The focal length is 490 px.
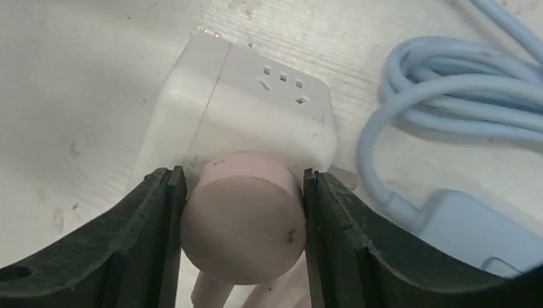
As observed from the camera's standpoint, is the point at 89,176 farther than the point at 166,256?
Yes

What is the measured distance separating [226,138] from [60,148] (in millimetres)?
147

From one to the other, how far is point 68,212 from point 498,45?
0.762 ft

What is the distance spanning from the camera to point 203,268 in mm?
147

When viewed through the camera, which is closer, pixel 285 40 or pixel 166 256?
pixel 166 256

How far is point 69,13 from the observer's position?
0.253 m

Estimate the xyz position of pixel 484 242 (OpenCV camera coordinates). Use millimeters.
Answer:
(90, 37, 215)

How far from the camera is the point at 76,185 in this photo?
10.04 inches

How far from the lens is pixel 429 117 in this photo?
0.216 m

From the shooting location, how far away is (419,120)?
0.714 feet

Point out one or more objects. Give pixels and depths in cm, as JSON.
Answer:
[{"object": "white cube socket", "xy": [246, 104], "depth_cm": 14.5}, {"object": "pink plug", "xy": [242, 229], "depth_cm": 13.8}]

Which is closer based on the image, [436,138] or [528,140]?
[528,140]

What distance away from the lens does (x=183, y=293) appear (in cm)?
25.0

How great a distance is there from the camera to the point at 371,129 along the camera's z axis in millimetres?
212

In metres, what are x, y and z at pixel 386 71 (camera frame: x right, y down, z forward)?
(0.053, -0.038, 0.228)

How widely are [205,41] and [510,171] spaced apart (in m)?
0.162

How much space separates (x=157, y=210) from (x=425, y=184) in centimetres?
16.0

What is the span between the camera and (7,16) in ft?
0.837
